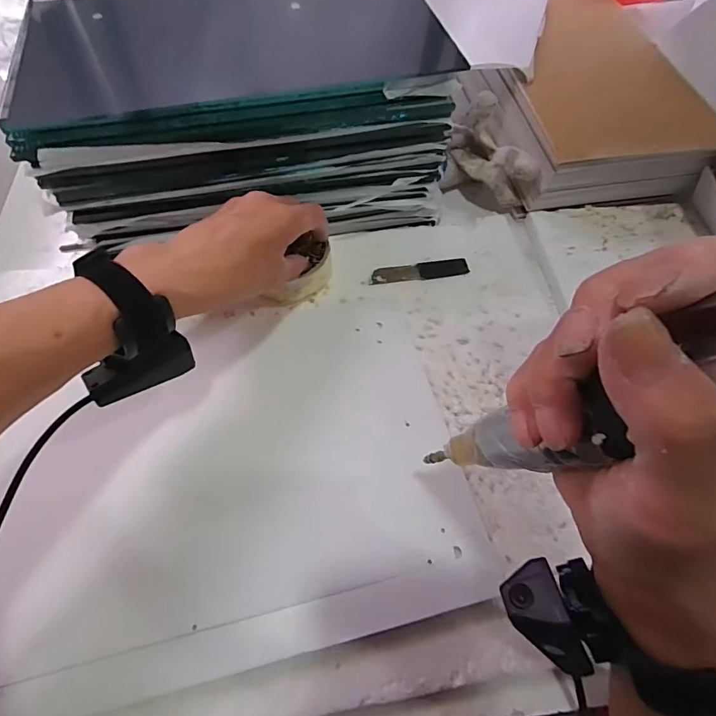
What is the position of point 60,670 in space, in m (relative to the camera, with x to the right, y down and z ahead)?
(-0.194, 0.200, 0.297)

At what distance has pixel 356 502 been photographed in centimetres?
35.2

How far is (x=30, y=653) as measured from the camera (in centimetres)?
29.5

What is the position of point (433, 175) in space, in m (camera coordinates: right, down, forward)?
(0.074, -0.186, 0.435)

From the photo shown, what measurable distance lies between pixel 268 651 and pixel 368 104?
0.417m

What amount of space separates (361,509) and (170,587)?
0.148 metres

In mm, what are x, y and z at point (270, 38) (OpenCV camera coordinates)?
(-104, -376, 480)

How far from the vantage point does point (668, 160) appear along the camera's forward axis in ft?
1.613

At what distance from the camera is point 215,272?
0.970 feet

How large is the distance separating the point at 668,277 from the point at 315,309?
0.333 meters

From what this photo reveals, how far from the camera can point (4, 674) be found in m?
0.286

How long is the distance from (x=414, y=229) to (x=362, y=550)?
33.7 cm

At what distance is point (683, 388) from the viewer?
0.404 ft

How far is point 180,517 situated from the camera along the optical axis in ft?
1.139

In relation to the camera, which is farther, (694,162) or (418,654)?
(694,162)

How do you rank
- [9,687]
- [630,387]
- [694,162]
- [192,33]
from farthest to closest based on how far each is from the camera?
[694,162] > [192,33] > [9,687] > [630,387]

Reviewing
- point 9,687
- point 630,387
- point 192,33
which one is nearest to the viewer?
point 630,387

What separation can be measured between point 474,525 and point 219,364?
241 millimetres

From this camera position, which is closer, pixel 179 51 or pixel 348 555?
pixel 348 555

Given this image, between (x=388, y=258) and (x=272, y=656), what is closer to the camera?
(x=272, y=656)

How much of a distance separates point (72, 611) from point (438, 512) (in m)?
0.265

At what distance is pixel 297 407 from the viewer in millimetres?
380

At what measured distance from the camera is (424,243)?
1.609 feet
